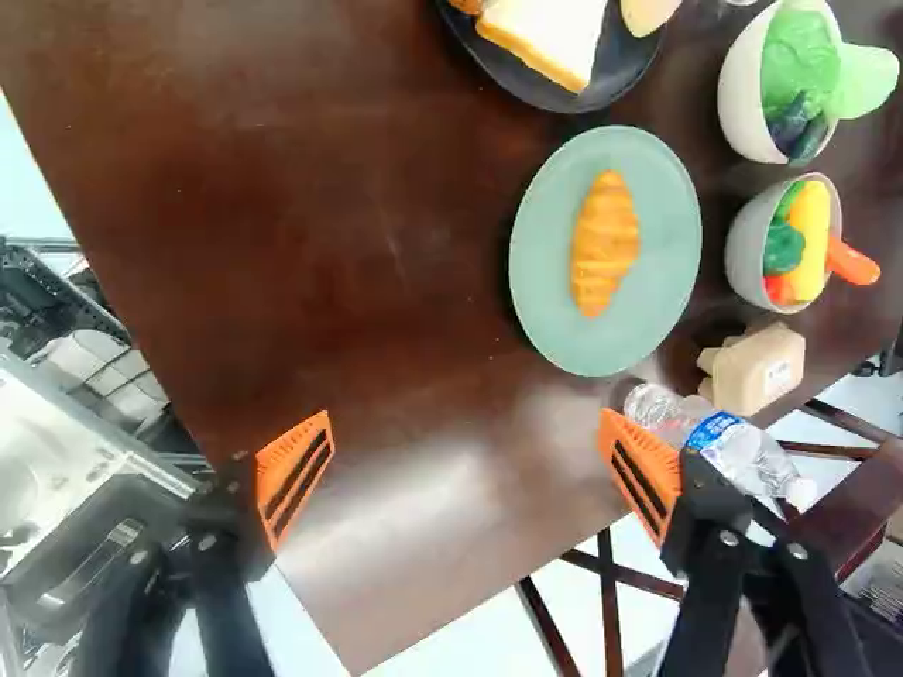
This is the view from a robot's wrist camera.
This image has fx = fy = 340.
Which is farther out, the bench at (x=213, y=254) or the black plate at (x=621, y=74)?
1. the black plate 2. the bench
1

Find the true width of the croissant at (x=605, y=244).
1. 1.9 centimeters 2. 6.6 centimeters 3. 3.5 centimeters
2

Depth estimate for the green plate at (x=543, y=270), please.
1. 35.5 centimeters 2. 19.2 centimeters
1

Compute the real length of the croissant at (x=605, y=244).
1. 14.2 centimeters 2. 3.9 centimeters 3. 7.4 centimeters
1

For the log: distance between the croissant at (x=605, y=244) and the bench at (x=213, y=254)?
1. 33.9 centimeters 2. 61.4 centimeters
1

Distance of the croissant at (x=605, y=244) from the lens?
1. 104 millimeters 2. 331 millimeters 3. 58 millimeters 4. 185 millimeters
2

